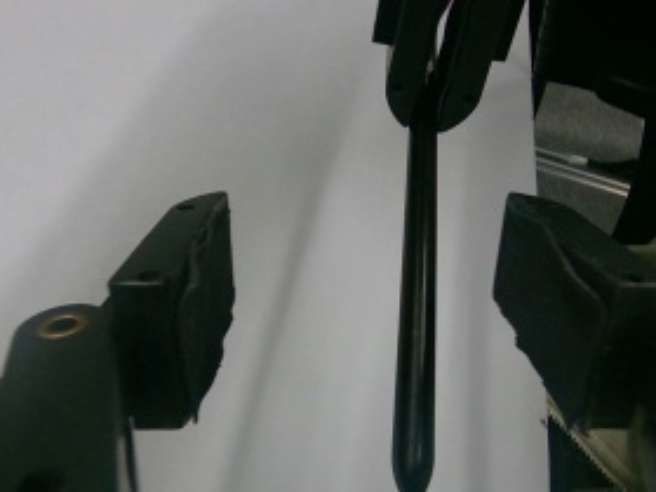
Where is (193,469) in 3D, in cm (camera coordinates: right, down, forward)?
(-4.5, 7.5, 17.1)

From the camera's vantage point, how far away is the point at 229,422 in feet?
0.596

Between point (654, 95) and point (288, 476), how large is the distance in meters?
0.354

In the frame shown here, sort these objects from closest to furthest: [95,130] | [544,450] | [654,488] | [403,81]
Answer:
1. [654,488]
2. [403,81]
3. [544,450]
4. [95,130]

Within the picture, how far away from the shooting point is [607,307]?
7.6cm

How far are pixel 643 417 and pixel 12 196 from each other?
0.248 metres

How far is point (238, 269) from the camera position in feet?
0.731

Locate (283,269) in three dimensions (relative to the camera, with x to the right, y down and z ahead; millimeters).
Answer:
(-20, 10, 226)

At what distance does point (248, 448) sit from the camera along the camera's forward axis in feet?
0.582

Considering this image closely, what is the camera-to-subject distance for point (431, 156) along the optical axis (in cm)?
13.1

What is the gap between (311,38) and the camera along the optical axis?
34.1 centimetres

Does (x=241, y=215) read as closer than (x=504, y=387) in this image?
No

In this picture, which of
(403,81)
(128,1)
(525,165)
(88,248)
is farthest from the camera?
(128,1)

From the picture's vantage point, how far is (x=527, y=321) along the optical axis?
9.9 centimetres

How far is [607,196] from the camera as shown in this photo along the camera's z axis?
1.272 metres

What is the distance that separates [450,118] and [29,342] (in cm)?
10.8

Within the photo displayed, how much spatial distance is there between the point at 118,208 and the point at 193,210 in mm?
151

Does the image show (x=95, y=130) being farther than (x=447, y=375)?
Yes

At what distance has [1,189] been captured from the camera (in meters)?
0.230

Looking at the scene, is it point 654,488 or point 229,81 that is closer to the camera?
point 654,488

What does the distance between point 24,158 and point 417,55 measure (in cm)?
20.4

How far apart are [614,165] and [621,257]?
148.4 cm

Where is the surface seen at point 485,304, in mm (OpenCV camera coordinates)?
(71, 27, 230)
